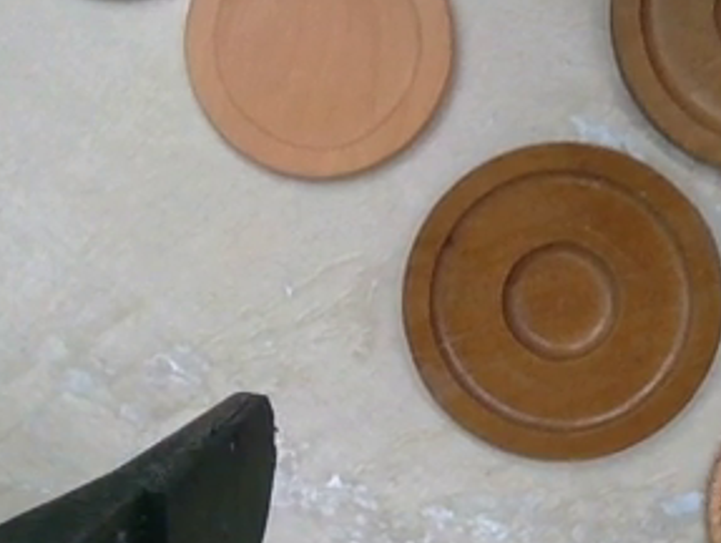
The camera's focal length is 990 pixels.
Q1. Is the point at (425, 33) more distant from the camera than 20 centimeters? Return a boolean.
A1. True

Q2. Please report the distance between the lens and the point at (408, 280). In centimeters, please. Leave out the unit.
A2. 33.7

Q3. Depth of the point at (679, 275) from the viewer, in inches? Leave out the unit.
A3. 12.7

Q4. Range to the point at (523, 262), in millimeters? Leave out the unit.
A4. 334

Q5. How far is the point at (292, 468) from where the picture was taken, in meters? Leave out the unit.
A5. 0.358

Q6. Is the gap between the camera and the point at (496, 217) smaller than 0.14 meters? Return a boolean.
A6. False

